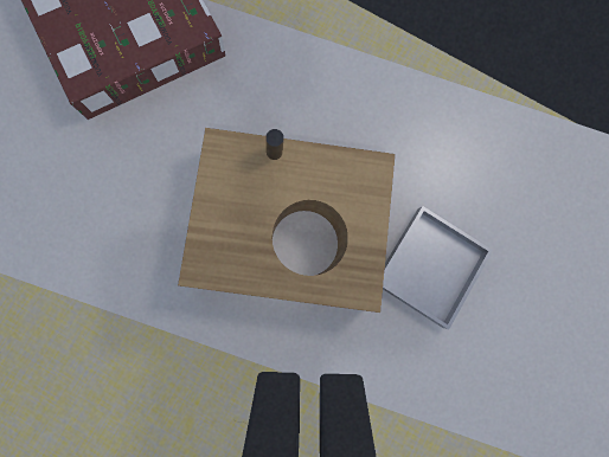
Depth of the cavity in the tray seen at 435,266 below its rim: 1.0 cm
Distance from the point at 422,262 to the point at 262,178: 15.0 cm
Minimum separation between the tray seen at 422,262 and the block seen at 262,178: 0.4 cm
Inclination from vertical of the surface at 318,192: 90 deg
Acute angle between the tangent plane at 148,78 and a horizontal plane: 90 deg
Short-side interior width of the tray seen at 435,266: 6.0 cm
